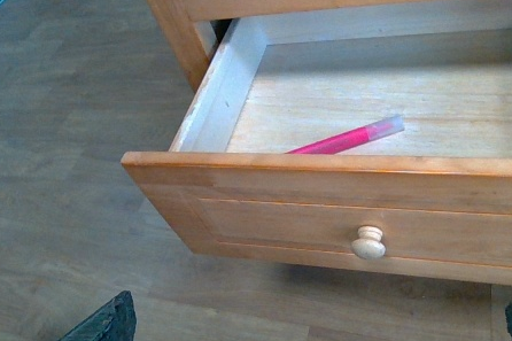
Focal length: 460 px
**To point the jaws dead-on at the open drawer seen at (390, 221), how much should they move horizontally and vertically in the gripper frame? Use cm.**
7.2 centimeters to the right and 10.4 centimeters down

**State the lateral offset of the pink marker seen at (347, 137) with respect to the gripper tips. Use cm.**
5.7 centimeters to the right

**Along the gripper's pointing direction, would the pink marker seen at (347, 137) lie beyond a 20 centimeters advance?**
yes

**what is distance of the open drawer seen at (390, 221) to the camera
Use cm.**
32.2 centimeters

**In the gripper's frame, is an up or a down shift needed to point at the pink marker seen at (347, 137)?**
down

